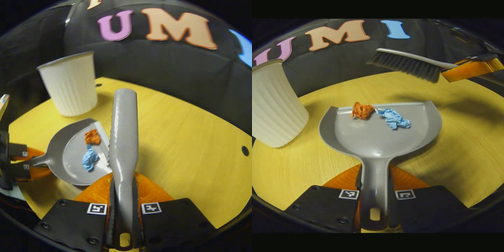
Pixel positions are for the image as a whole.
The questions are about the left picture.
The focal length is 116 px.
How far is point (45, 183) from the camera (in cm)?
21.2
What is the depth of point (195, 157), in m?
0.232
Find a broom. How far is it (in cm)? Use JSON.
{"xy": [124, 140], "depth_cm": 12.2}
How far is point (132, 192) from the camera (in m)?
0.098
